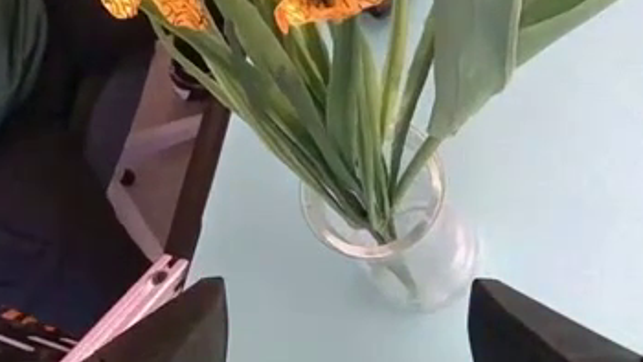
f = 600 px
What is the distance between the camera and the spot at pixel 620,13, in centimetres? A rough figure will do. Around 33 cm.
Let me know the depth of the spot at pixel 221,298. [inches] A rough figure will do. Around 4 in.
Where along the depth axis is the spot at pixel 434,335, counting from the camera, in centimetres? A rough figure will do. Around 31 cm.
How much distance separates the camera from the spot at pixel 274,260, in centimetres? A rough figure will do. Around 35 cm.
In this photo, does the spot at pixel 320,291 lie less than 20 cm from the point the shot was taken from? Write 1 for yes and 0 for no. 0
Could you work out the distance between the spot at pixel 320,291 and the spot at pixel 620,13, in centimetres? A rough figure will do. Around 22 cm.
